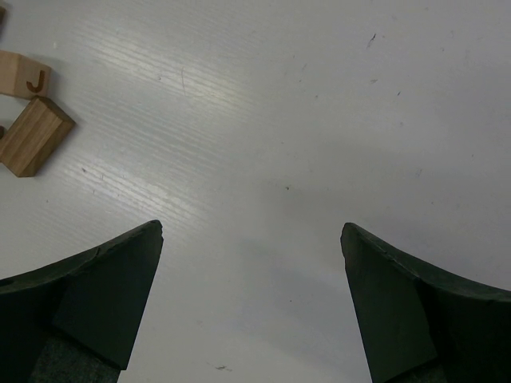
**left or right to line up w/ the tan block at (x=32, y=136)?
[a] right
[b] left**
[b] left

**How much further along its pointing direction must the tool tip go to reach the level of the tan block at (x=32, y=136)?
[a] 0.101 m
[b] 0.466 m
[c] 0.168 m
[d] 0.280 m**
[a] 0.101 m

